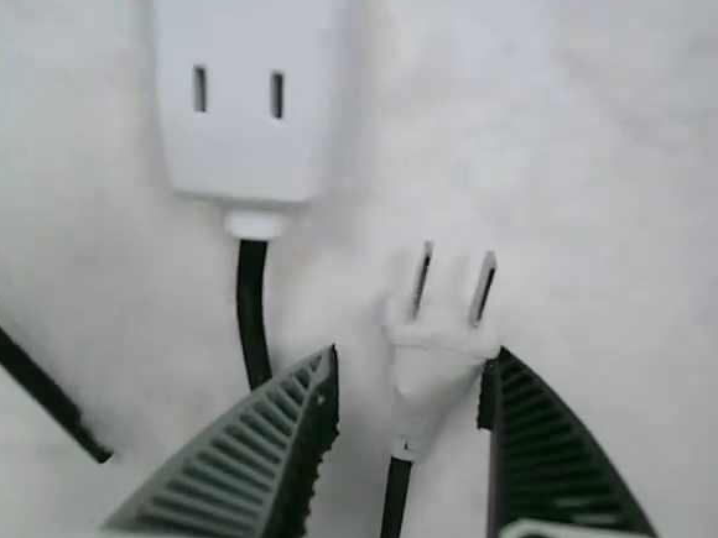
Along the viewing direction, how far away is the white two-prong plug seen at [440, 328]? 12.5cm.
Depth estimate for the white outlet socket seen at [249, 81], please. 10.5cm.
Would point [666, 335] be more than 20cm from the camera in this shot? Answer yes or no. No.
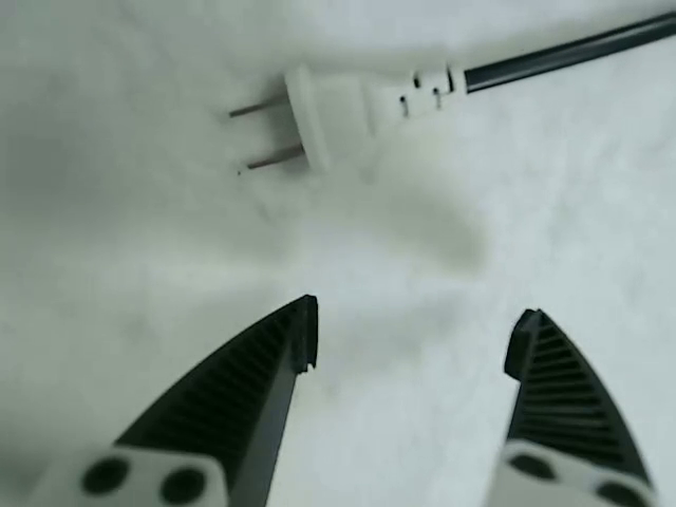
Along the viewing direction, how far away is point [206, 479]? 7.0cm.
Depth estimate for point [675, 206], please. 13.0cm.
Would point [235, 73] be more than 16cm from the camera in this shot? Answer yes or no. No.
